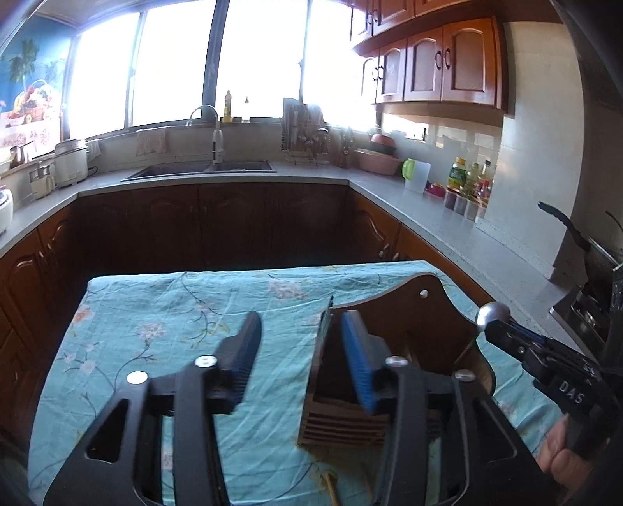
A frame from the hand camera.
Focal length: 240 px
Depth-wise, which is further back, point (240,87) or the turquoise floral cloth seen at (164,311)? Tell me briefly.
That would be point (240,87).
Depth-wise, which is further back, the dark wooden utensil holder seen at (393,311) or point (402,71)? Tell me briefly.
That would be point (402,71).
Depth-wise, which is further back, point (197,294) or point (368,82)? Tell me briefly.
That would be point (368,82).
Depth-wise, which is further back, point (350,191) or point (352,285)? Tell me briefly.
That would be point (350,191).
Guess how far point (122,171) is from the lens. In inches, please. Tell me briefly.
Close to 45 inches.
